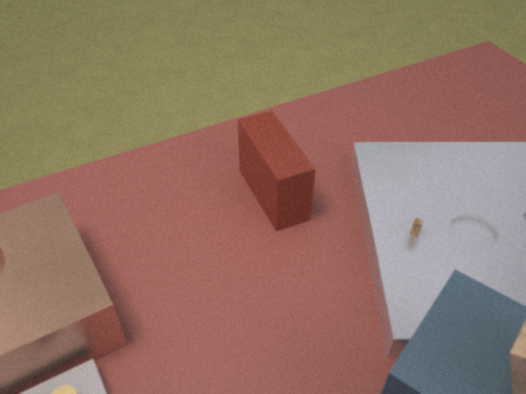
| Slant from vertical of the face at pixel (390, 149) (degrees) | 90 |
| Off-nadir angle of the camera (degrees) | 45 |
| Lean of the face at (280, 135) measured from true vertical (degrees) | 90 |
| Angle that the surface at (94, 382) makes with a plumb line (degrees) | 90 |
